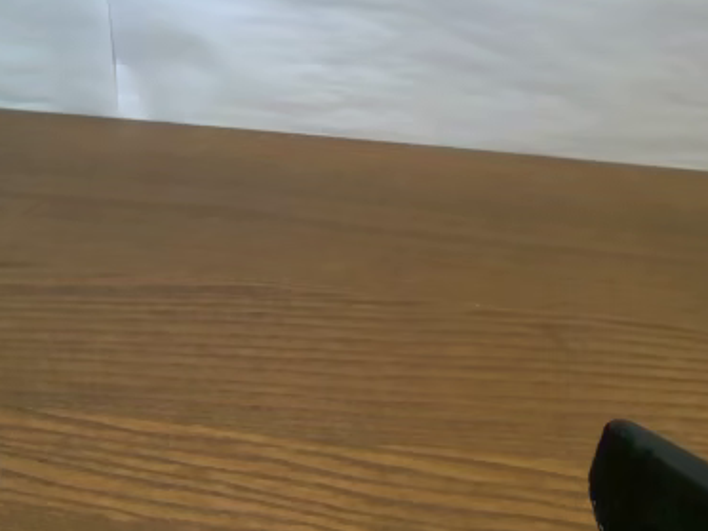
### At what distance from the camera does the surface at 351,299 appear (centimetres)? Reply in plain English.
It's 41.0 cm away.

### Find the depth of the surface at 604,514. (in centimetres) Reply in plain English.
9.7 cm, roughly.

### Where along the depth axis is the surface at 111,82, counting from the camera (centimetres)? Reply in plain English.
About 59.7 cm from the camera.

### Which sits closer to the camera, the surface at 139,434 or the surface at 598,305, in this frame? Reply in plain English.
It's the surface at 139,434.

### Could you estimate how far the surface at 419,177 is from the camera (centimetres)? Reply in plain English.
56.9 cm or so.

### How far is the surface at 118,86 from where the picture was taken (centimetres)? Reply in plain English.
About 59.9 cm from the camera.

